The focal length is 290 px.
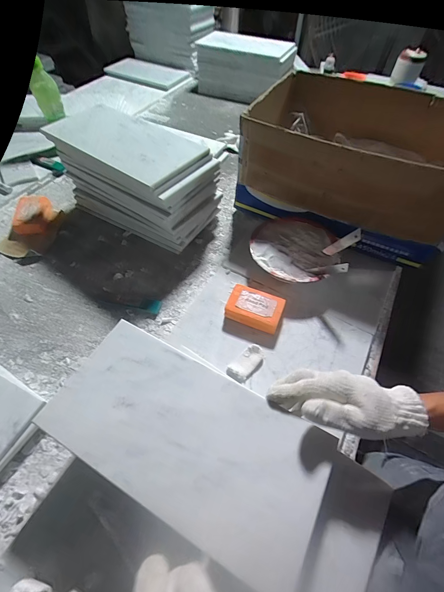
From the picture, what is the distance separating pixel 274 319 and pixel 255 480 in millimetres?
241

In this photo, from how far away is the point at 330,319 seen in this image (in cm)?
50.9

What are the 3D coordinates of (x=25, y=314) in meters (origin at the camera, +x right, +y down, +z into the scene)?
(-0.361, 0.033, 0.533)

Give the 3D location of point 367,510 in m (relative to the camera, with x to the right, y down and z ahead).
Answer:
(0.155, 0.229, 0.310)

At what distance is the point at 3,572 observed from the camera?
1.061 ft

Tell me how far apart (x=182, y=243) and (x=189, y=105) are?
779 mm

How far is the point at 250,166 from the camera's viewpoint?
577 mm

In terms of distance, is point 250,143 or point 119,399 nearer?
point 119,399

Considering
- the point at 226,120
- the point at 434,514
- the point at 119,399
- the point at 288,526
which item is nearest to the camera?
the point at 434,514

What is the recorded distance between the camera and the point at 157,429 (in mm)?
317

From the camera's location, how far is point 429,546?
0.710ft

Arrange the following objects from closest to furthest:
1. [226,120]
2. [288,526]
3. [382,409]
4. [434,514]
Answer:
[434,514] → [288,526] → [382,409] → [226,120]

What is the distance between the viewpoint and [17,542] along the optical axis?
0.34 metres

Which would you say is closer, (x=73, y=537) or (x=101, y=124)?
(x=73, y=537)

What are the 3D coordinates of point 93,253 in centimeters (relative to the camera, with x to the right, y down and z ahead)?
(-27.7, -9.2, 62.5)

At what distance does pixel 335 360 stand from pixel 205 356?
21.2 centimetres

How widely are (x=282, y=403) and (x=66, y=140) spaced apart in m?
0.59

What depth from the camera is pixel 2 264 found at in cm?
60.5

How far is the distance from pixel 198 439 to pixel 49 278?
460mm

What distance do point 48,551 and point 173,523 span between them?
18.2 cm

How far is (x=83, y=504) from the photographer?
0.35 m

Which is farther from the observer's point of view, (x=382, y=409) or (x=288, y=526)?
(x=382, y=409)

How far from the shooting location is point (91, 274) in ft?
1.93
